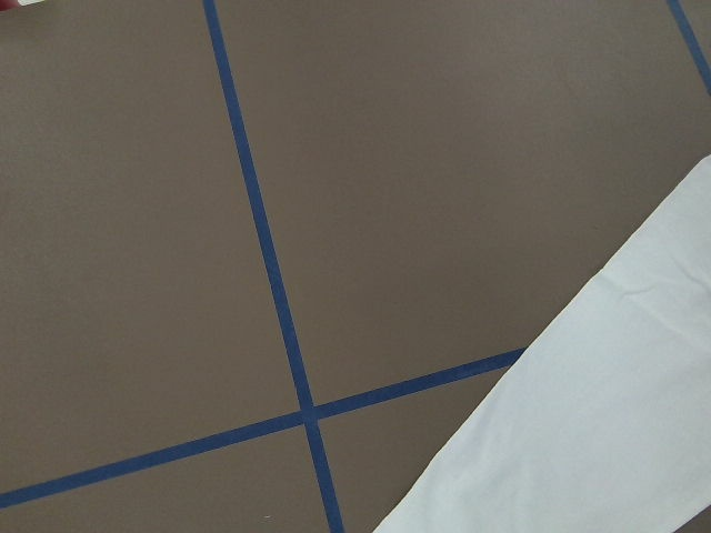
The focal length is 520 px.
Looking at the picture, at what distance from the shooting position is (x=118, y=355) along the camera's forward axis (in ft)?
1.275

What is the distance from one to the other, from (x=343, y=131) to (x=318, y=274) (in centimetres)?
12.3

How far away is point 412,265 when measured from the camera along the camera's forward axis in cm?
40.6

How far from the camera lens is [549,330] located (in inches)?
15.64

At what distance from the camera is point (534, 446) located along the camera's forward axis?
14.93 inches

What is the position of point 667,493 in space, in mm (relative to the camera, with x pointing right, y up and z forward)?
(226, -163, 374)

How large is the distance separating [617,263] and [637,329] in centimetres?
5.3

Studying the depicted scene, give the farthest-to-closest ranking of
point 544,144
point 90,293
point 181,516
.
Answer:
point 544,144 > point 90,293 > point 181,516

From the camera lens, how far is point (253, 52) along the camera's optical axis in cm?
44.2

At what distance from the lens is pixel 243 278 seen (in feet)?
1.320

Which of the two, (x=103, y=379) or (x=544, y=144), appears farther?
(x=544, y=144)

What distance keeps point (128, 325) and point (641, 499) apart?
40.0cm

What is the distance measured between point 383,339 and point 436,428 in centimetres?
7.5

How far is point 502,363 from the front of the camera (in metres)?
0.392

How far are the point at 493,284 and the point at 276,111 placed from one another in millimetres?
228

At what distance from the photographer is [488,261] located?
408 mm

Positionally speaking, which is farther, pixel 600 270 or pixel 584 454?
pixel 600 270

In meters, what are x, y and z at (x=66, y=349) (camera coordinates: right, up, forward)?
(-0.219, -0.060, 0.389)

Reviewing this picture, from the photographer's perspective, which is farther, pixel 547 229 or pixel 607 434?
pixel 547 229

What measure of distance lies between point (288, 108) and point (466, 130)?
149 mm

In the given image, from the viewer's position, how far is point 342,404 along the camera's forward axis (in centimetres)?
38.4

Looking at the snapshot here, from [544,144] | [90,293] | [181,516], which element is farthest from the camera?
[544,144]

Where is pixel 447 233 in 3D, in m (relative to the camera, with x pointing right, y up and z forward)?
(0.073, 0.029, 0.412)
